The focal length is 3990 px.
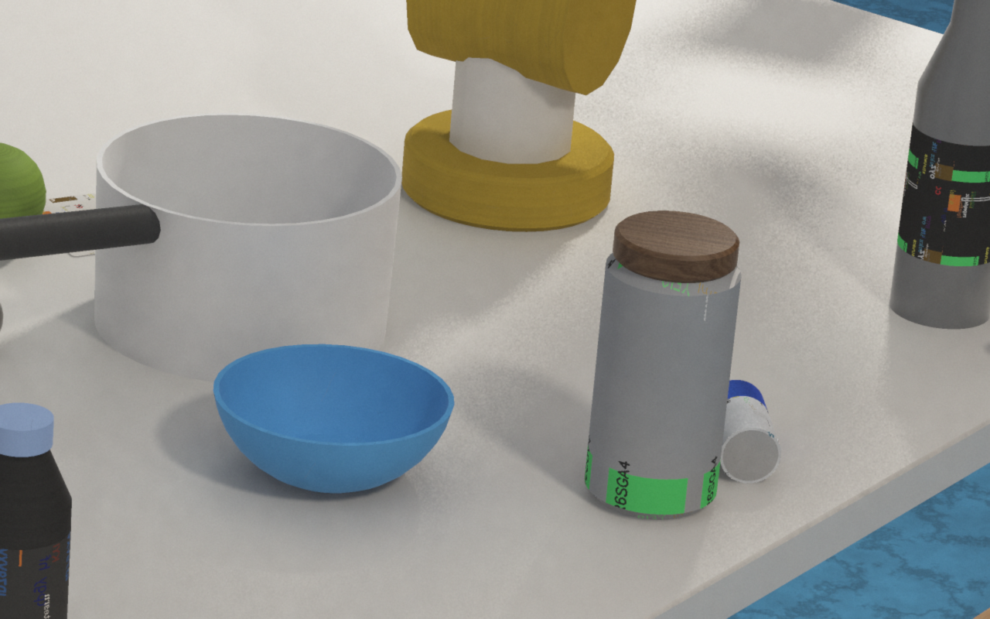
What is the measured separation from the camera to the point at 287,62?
8.735 feet

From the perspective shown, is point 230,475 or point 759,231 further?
point 759,231

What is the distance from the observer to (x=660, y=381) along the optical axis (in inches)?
80.04

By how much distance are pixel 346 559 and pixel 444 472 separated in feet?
0.39

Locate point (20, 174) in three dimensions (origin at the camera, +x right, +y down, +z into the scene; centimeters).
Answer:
(-27.4, -7.8, 230.6)

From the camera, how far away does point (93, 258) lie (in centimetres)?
232.9

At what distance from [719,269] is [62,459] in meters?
0.36

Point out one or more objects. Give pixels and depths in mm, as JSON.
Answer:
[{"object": "battery", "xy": [748, 436], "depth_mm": 2108}, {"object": "jar", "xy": [663, 364], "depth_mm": 2029}]

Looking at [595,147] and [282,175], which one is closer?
[282,175]

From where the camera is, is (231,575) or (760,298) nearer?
(231,575)

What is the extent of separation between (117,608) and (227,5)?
0.90 metres

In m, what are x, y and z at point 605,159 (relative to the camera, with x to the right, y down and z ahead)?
(0.068, -0.092, 2.447)

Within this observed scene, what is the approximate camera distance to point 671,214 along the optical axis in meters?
2.06

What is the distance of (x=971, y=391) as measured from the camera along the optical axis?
7.394ft

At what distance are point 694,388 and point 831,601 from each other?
1990mm

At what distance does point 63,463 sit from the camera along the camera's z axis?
6.807 ft

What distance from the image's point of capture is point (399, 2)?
2793mm

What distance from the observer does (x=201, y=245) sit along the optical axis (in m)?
2.15
